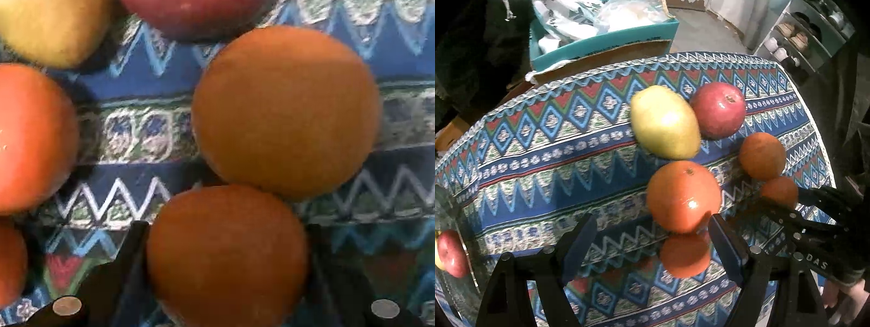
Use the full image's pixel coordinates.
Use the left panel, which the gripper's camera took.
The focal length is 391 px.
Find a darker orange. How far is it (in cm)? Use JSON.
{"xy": [228, 264], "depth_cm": 8.8}
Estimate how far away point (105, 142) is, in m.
0.18
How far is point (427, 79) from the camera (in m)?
0.16
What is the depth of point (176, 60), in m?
0.18
